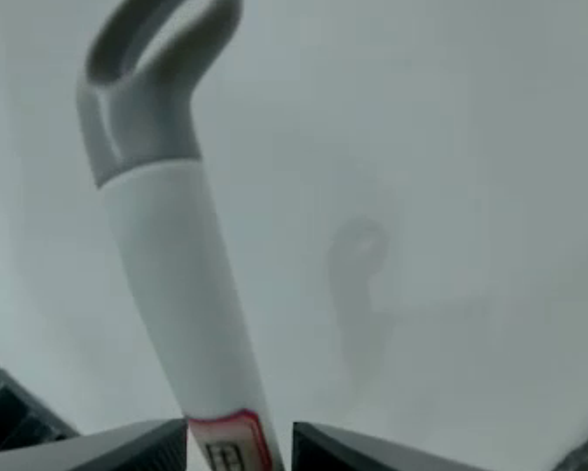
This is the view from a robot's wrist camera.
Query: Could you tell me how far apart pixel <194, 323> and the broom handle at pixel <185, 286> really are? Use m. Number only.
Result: 0.010
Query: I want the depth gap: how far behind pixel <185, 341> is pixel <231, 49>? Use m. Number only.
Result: 0.052
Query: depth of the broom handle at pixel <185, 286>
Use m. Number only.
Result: 0.063
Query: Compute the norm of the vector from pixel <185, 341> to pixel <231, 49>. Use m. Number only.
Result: 0.129
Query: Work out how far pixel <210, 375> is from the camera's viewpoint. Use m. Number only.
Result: 0.065
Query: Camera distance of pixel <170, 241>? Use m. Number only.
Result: 0.061
